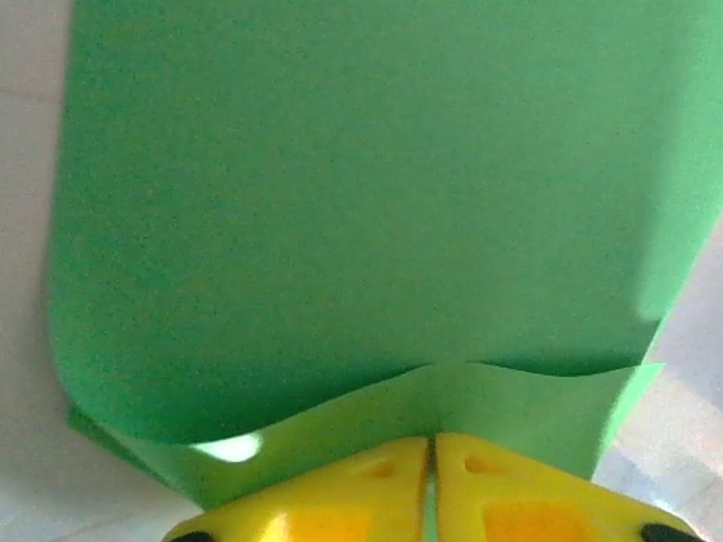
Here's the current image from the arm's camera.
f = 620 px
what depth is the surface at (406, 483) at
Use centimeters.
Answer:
7.5cm
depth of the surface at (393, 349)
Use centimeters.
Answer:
8.0cm
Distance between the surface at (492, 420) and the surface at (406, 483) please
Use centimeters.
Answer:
2.7cm
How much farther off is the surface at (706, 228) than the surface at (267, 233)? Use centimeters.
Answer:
4.2cm
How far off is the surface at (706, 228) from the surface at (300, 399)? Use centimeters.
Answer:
7.7cm
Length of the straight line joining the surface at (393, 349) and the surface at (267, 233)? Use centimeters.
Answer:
2.6cm
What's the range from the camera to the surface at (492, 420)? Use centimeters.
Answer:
9.7cm
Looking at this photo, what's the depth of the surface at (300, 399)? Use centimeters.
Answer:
7.6cm
